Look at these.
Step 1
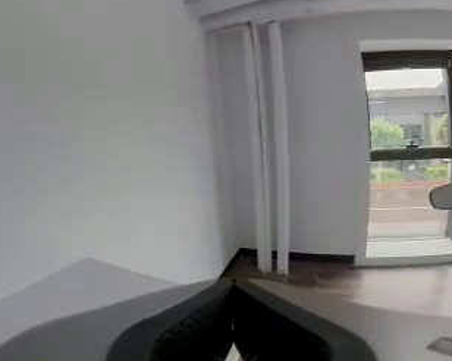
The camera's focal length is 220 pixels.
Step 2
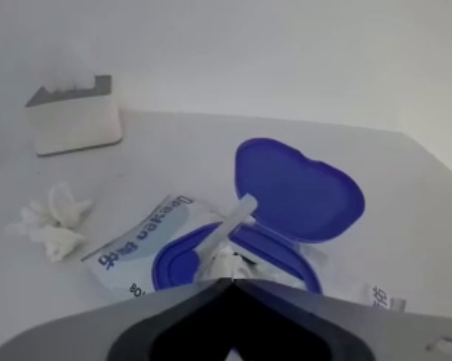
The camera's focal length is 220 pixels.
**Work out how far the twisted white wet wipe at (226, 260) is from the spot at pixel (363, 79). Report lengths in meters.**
Roughly 0.44 meters

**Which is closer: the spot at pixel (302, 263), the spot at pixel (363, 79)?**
The spot at pixel (302, 263)

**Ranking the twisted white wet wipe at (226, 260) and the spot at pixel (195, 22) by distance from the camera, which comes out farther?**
The spot at pixel (195, 22)

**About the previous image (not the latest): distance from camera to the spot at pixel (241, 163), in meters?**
Roughly 1.84 meters

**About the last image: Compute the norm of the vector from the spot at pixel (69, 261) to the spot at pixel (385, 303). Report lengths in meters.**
Roughly 0.24 meters

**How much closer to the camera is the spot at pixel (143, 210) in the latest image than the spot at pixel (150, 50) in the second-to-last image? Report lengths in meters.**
0.76 meters

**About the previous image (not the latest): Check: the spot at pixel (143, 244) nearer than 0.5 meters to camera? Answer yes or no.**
No

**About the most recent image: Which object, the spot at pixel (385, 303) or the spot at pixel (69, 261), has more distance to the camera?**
The spot at pixel (69, 261)

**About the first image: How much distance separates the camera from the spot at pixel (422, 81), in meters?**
Roughly 1.45 meters

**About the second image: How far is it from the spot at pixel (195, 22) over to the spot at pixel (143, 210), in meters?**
Roughly 0.29 meters

